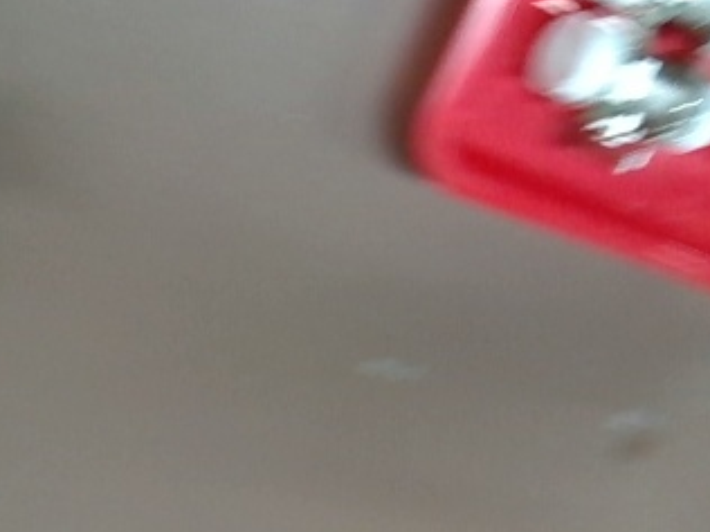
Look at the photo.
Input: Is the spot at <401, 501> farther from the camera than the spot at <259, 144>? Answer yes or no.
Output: yes
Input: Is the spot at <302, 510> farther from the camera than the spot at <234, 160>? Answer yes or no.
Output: yes
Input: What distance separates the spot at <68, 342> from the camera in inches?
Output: 17.1
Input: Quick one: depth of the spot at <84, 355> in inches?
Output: 17.4
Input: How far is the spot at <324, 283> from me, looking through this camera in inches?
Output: 18.9
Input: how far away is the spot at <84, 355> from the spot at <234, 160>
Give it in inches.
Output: 5.1
